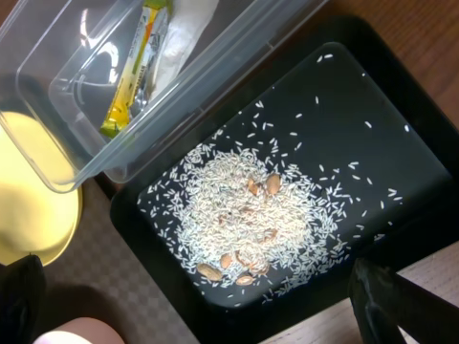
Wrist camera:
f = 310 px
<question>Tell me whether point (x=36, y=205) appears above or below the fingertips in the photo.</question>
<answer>Above.</answer>
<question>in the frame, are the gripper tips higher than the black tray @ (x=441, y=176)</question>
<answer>No.</answer>
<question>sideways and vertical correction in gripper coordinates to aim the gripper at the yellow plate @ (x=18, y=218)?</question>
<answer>21.8 cm left, 14.1 cm down.</answer>
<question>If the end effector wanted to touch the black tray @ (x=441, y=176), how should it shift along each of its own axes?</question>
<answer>20.0 cm right, 3.6 cm down, 15.4 cm forward.</answer>
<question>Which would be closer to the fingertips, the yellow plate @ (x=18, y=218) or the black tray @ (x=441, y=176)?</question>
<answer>The black tray.</answer>
